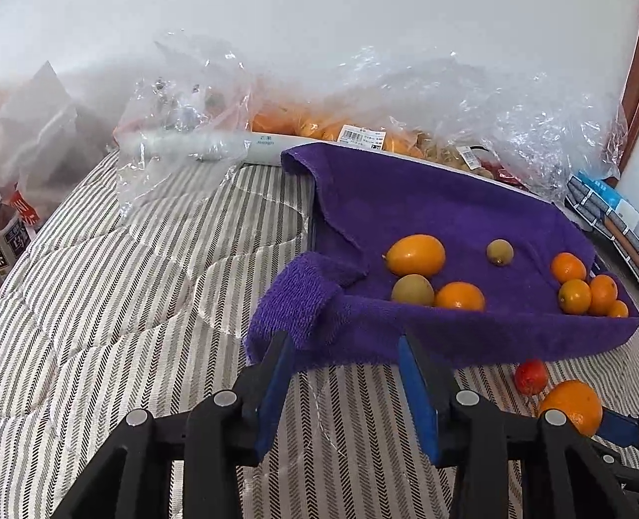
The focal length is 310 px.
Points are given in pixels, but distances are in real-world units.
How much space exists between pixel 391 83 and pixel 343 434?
42.8 cm

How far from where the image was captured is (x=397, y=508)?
0.099 meters

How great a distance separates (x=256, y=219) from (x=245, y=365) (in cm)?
12.9

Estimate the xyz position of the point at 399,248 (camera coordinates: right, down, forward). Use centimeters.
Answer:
(5.4, -0.8, 19.9)

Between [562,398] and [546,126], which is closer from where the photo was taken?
[562,398]

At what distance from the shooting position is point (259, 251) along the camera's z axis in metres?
0.217

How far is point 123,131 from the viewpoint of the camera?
20.6cm

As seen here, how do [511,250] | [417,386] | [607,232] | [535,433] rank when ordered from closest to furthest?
[535,433], [417,386], [511,250], [607,232]

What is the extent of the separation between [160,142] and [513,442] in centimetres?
29.3

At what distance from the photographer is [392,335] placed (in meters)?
0.149

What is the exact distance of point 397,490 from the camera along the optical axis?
106 millimetres

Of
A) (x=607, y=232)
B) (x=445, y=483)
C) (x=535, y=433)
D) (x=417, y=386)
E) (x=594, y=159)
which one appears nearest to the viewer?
(x=535, y=433)

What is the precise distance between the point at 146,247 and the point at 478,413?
22.3 cm

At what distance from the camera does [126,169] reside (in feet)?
0.672

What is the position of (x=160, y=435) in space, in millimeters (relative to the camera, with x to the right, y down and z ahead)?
(-45, 48, 66)

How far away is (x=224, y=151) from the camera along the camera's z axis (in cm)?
29.5

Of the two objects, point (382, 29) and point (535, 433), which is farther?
point (382, 29)

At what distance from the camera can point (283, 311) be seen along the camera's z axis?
13.9 centimetres

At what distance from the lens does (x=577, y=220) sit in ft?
1.168

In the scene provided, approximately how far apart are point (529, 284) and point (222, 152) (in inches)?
12.91

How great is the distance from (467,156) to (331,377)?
35.6 centimetres

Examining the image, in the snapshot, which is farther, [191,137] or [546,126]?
[546,126]

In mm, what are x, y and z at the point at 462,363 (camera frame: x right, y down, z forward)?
(84, 62, 160)
